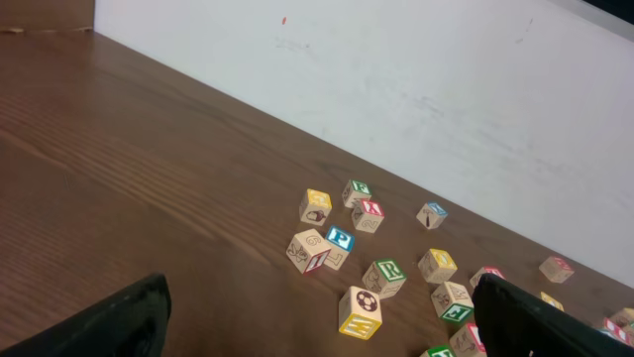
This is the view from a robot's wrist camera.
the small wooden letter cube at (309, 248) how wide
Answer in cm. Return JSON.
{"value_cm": 4}
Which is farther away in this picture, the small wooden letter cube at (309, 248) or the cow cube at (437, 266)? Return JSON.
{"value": "cow cube"}
